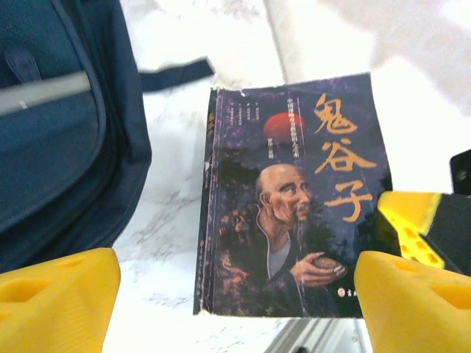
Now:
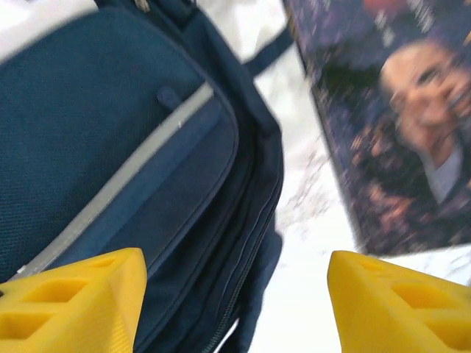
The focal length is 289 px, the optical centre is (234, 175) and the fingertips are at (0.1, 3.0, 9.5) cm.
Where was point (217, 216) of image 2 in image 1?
[29, 236]
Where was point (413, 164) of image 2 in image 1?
[259, 245]
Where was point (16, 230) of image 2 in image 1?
out of view
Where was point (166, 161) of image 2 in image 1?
out of view
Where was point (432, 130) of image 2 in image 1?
[279, 224]
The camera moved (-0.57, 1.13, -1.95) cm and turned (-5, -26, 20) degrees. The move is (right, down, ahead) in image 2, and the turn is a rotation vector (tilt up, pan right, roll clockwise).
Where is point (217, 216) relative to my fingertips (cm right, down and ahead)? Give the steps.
Same point in image 1: (29, 236)
Lens distortion: small
Corrected for the turn = (29, 236) rotated by (5, 26, -20) degrees = (208, 237)
Parallax in y = 237 - 216 = 21 px
Pixels from centre = 237 - 175 = 62 px
Depth = (focal length * move down - pixels from centre * move ahead) / parallax = (289 * 1.13 - 62 * (-1.95)) / 21 = (326.57 - (-120.9)) / 21 = 447.47 / 21 = 21.3 cm
Right of the camera = (x - centre x) * depth / focal length = (217 - 234) * 21.3 / 289 = -1.3 cm
Down from the camera = (y - centre y) * depth / focal length = (216 - 175) * 21.3 / 289 = 3.0 cm
From the fingertips = (right, down, depth) - fingertips = (-1.3, 3.0, 21.3) - (0.1, 3.0, 9.5) = (-1.4, 0.0, 11.8) cm
Between the fingers? no
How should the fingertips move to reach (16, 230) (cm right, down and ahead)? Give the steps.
Same point in image 1: out of view, so can't triangulate
Depth ≈ 16.3 cm
Right of the camera ≈ -12.5 cm
Down from the camera ≈ 3.2 cm
From the fingertips = (right, down, depth) - fingertips = (-12.5, 3.2, 16.3) - (0.1, 3.0, 9.5) = (-12.6, 0.2, 6.8) cm
Between the fingers? no
